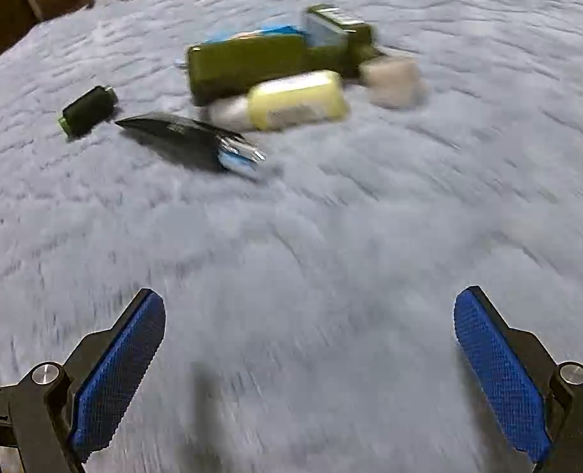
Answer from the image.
Q: How far is the point at column 187, row 403 located from the blanket at column 435, row 216? A rough figure will do.
A: 12 centimetres
Q: I want to know how far the blanket at column 435, row 216 is from the camera. A rough figure will do.
A: 16 centimetres
Q: Find the distance between the point at column 392, row 231 and the point at column 466, row 407. A rough figure will do.
A: 8 centimetres
Q: When you look at this picture and think about how far things are from the camera, which would you say is nearer, the point at column 466, row 407 or the point at column 343, row 271?
A: the point at column 466, row 407
Q: What's the distance from my viewpoint to the point at column 174, row 126? A rough figure will do.
A: 22 centimetres
Q: Is the point at column 357, row 0 less than 22 centimetres out from the lens?
A: no
